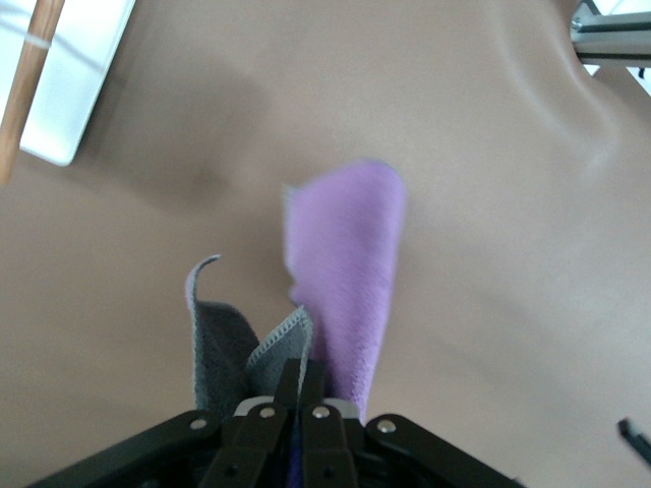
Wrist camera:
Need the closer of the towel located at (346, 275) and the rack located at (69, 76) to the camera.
towel

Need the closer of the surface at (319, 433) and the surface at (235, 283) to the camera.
surface at (319, 433)

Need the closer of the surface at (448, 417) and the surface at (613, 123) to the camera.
surface at (613, 123)

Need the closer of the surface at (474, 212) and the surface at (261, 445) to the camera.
surface at (261, 445)

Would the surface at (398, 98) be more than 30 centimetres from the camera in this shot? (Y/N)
Y

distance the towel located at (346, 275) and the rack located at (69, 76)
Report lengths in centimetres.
34.8

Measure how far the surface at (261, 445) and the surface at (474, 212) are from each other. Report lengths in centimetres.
50.1

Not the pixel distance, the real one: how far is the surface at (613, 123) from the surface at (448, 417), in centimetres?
54.5

